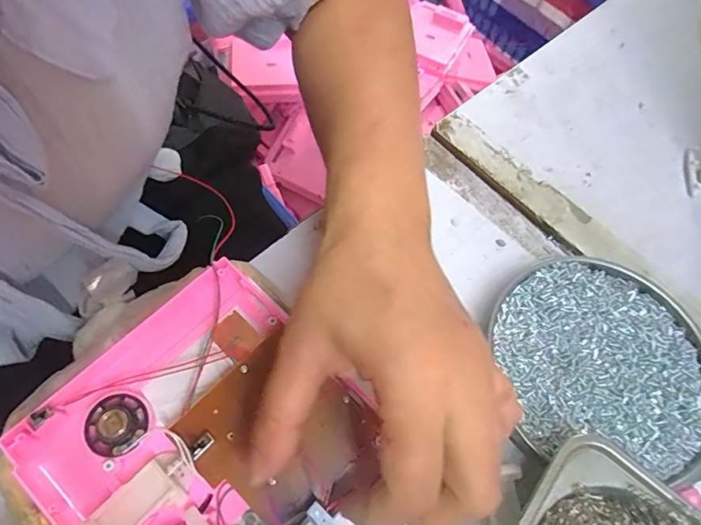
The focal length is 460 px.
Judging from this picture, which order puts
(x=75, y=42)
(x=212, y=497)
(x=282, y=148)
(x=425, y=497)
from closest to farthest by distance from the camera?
1. (x=425, y=497)
2. (x=75, y=42)
3. (x=212, y=497)
4. (x=282, y=148)

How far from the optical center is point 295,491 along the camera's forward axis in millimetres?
212

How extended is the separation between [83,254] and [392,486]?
0.809 feet

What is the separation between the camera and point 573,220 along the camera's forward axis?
13.22 inches

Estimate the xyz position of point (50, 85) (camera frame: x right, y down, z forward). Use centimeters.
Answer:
(-12.4, -7.3, 18.8)

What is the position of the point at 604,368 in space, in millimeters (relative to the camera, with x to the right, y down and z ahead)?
(151, 63, 277)

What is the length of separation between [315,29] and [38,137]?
0.170 metres

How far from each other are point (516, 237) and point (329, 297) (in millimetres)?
198

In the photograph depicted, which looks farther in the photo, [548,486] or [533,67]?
[533,67]

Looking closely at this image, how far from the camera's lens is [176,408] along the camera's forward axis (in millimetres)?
232

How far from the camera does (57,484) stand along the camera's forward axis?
0.205 meters

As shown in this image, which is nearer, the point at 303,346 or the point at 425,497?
the point at 425,497

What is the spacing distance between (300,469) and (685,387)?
0.742ft

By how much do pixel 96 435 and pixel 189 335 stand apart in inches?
2.43

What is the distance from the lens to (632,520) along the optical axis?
222 mm

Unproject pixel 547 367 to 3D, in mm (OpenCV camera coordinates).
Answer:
(119, 63, 279)

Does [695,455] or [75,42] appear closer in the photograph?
[75,42]

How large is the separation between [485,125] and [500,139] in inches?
0.68

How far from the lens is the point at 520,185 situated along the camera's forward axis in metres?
0.342

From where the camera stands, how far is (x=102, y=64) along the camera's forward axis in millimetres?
197

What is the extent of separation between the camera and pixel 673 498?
0.733ft

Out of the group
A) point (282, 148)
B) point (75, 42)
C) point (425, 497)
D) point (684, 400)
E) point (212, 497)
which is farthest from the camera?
point (282, 148)

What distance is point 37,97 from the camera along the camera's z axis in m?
0.188
